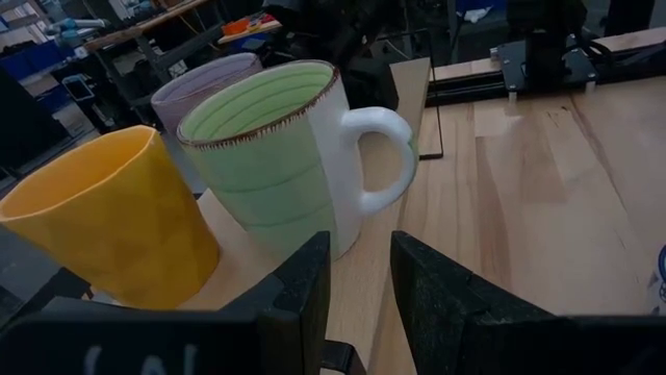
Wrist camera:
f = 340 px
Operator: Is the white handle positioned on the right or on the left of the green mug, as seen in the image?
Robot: right
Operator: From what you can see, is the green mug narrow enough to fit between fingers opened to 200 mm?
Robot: yes
